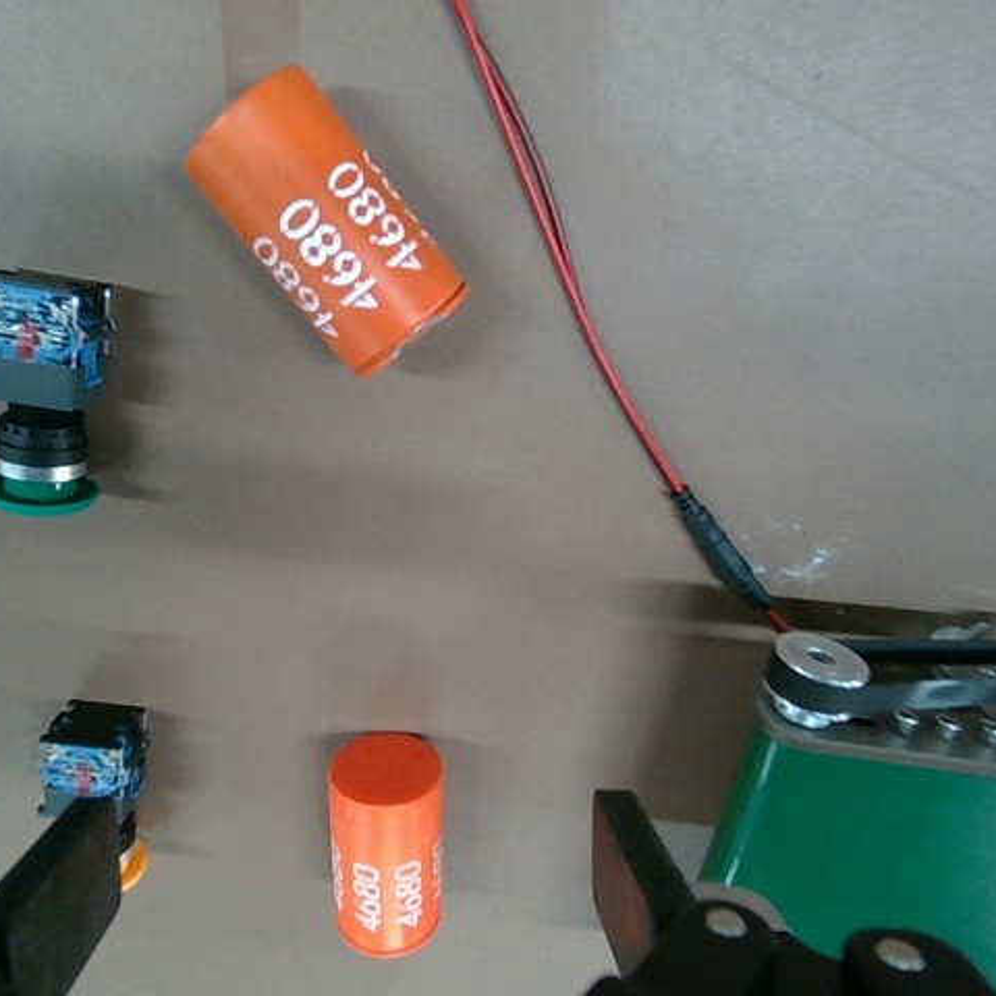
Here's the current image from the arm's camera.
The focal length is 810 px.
<question>How far forward along the tool axis does the orange cylinder sit relative to the gripper's fingertips, in millimeters? Just the number.</question>
<answer>136</answer>
<question>How far does the green-capped button sit to either side of the jaws, in millimeters?</question>
<answer>111 left</answer>
<question>How far must the end effector move forward until its tips are level with the green-capped button, in millimeters? Just the number.</question>
<answer>103</answer>
<question>Is the gripper lined up with the orange cylinder to within 50 mm? (Y/N)</question>
<answer>N</answer>
<question>For the gripper to line up with the green-capped button, what vertical move in the end effector's frame is needed, in millimeters?</question>
<answer>89 up</answer>
